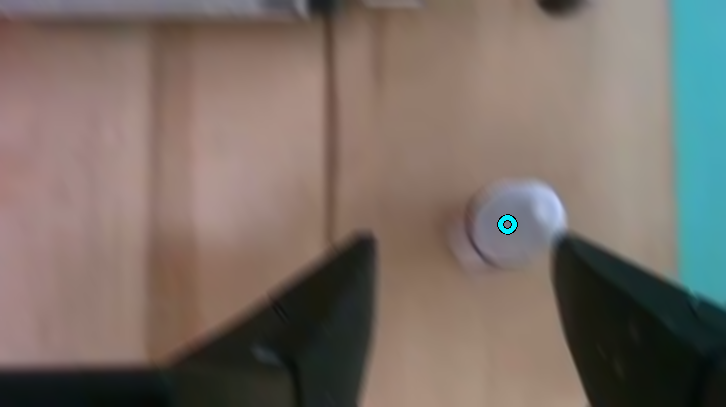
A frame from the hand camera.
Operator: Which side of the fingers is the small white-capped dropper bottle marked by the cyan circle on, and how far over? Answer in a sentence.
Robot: The arm's lateral step to align the jaws with the small white-capped dropper bottle marked by the cyan circle is 7 mm to the right.
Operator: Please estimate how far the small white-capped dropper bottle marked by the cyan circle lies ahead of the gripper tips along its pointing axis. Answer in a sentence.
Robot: Along the tool axis, the small white-capped dropper bottle marked by the cyan circle sits beyond the tool tip by 10 mm.
